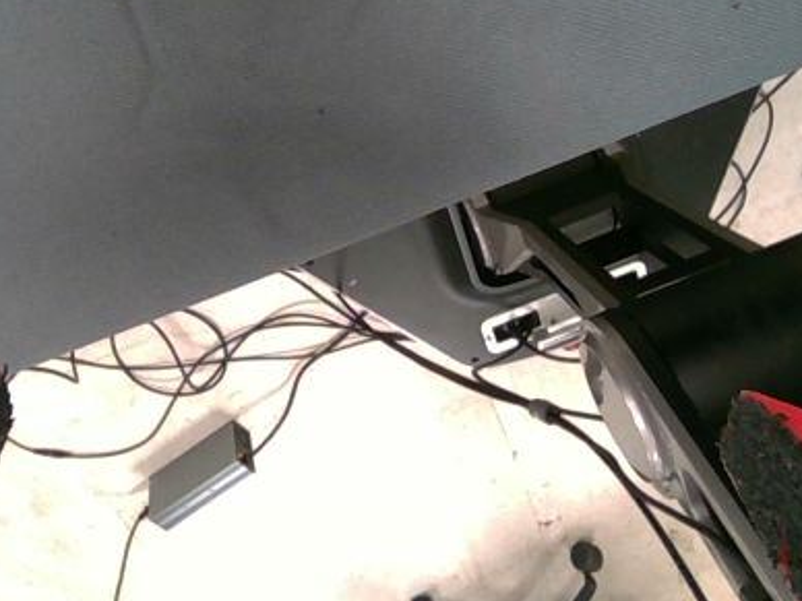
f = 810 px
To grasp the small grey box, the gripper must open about 0.09 metres.
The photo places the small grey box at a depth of 1.44 metres.
